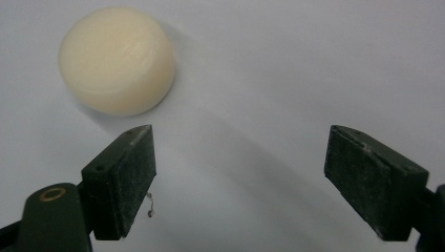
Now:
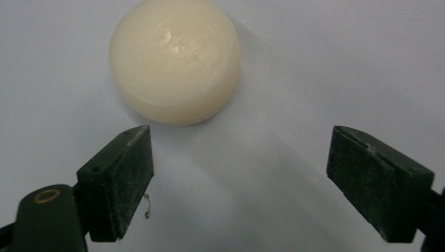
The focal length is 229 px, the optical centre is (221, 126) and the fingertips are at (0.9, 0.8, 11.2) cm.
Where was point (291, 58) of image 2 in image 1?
[221, 52]
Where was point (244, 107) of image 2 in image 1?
[185, 97]
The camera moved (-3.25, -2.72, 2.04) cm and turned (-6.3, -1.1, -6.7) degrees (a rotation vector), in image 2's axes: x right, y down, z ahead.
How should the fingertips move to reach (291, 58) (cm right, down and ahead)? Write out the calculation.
Same point in image 1: (221, 52)
Lens distortion: small
Without the rotation = (221, 52) rotated by (6.3, 1.1, 6.7) degrees = (236, 24)
Disparity in x = 236 - 291 = -55 px
Pixels from centre = 236 - 221 = 15 px
Depth = (focal length · move right - pixels from centre · move ahead) / disparity = (229 · (-3.25) - 15 · 2.04) / (-55) = (-744.25 - 30.6) / (-55) = -774.85 / (-55) = 14.1 cm
Right of the camera = (x - centre x) · depth / focal length = (291 - 221) · 14.1 / 229 = 4.3 cm
Down from the camera = (y - centre y) · depth / focal length = (58 - 126) · 14.1 / 229 = -4.2 cm
Offset = (right, down, depth) - fingertips = (4.3, -4.2, 14.1) - (0.9, 0.8, 11.2) = (3.4, -5.0, 2.9) cm
If I closed now, would that point be between the fingertips? no
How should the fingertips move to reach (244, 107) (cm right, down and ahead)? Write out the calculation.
Same point in image 1: (185, 97)
Lens distortion: small
Without the rotation = (185, 97) rotated by (6.3, 1.1, 6.7) degrees = (194, 67)
Disparity in x = 194 - 244 = -50 px
Pixels from centre = 194 - 221 = -27 px
Depth = (focal length · move right - pixels from centre · move ahead) / disparity = (229 · (-3.25) - (-27) · 2.04) / (-50) = (-744.25 - (-55.08)) / (-50) = -689.17 / (-50) = 13.8 cm
Right of the camera = (x - centre x) · depth / focal length = (244 - 221) · 13.8 / 229 = 1.4 cm
Down from the camera = (y - centre y) · depth / focal length = (107 - 126) · 13.8 / 229 = -1.1 cm
Offset = (right, down, depth) - fingertips = (1.4, -1.1, 13.8) - (0.9, 0.8, 11.2) = (0.5, -1.9, 2.6) cm
If I closed now, would that point be between the fingertips? no
